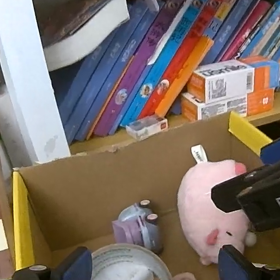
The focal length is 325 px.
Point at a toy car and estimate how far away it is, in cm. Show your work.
Location: (140, 226)
Opposite edges: (113, 231), (158, 225)
Apparent size = sqrt((158 - 113)^2 + (231 - 225)^2) = 45 px
Physical size ≈ 4.7 cm
Distance from the camera = focal length * physical size / apparent size = 325 * 4.7 / 45 = 33.9 cm
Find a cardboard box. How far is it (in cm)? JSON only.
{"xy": [86, 187], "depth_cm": 32.4}
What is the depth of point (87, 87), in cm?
43.2
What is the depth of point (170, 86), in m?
0.478
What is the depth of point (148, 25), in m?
0.420
